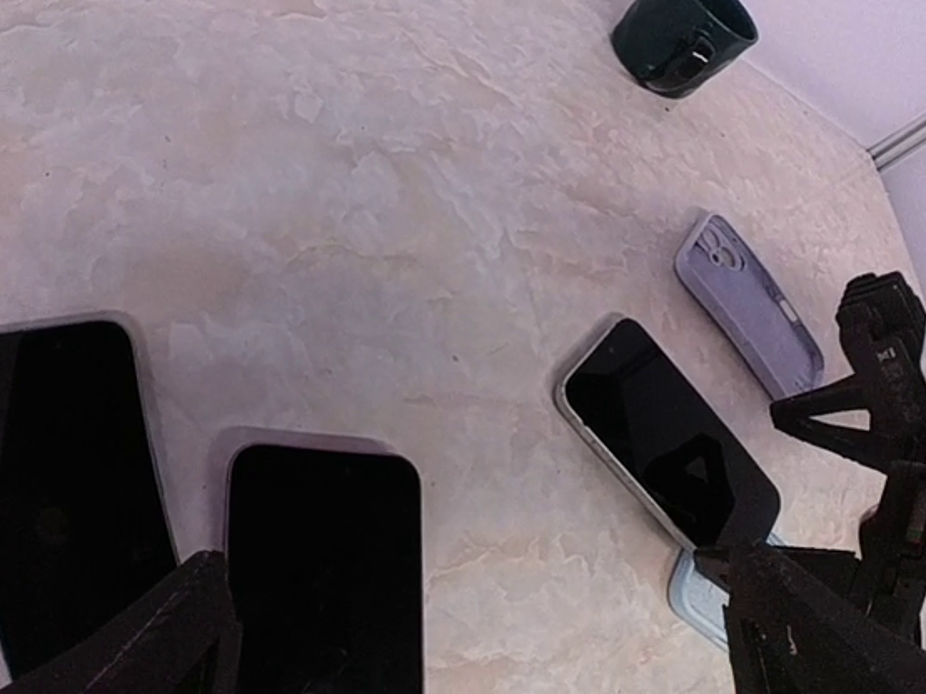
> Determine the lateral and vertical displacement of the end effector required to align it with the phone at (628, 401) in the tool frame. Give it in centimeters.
right 7.7 centimeters, down 8.5 centimeters
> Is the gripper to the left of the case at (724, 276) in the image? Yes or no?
yes
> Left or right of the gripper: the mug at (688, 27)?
right
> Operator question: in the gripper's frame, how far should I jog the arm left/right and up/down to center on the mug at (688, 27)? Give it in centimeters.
right 15.2 centimeters, up 9.4 centimeters
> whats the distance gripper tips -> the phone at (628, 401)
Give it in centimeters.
20.4 centimeters
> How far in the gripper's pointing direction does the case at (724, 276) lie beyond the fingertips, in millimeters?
277 millimeters
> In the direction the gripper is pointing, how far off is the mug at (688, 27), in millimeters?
347 millimeters
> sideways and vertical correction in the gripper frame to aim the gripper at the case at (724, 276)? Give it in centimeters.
right 17.0 centimeters, down 6.5 centimeters
